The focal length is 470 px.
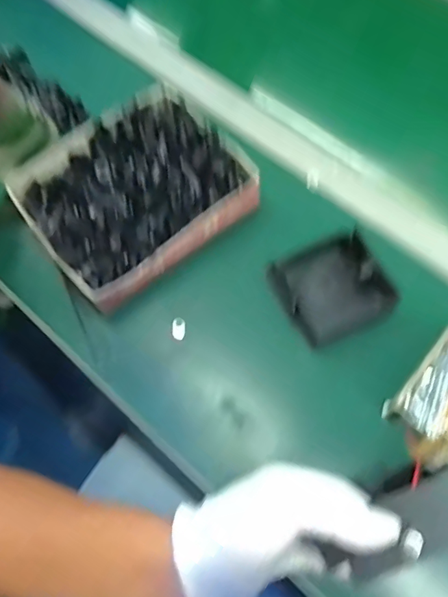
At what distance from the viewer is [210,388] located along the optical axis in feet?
1.397

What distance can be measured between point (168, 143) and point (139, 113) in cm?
4.6

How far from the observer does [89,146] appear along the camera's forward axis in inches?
19.47

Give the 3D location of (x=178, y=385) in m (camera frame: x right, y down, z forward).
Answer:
(-0.042, 0.079, 0.429)

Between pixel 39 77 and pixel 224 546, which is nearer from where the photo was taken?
pixel 224 546

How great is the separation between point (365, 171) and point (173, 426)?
46.3cm

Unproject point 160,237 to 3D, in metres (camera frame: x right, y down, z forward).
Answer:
(-0.058, -0.056, 0.438)

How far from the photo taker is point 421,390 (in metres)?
0.408

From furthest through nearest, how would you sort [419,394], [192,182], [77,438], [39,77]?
[77,438] → [39,77] → [192,182] → [419,394]

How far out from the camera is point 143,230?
17.56 inches

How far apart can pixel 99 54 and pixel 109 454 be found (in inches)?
21.58

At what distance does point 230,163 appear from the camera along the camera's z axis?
464 mm

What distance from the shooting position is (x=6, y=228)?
1.618 feet

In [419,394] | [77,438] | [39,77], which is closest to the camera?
[419,394]

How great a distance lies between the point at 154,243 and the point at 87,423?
2.627ft

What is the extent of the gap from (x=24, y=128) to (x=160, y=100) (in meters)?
0.141

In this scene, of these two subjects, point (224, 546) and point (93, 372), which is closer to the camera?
point (224, 546)

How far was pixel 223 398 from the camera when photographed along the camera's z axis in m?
0.420

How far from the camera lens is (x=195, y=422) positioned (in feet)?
1.353

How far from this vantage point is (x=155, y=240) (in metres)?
0.438

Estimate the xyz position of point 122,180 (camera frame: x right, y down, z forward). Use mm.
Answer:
(-105, -121, 495)

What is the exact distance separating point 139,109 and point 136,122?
0.057ft

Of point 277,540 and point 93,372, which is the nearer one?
point 277,540
